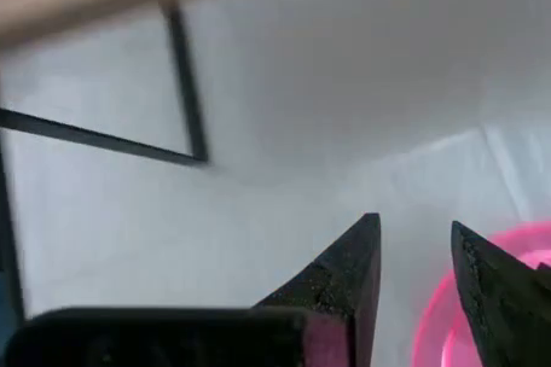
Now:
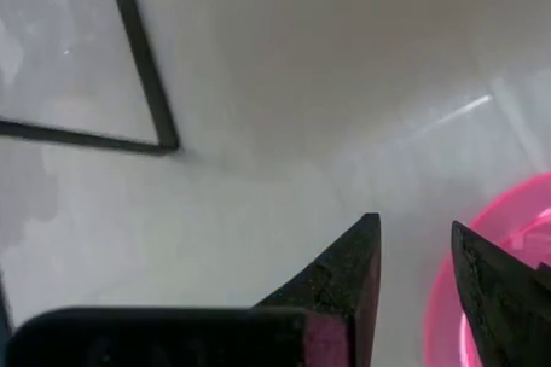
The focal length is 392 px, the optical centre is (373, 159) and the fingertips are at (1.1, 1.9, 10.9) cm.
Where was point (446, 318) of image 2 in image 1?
[434, 328]
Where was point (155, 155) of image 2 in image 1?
[185, 165]
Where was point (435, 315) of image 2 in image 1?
[424, 324]
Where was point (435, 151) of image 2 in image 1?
[432, 182]
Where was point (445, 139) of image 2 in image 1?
[442, 172]
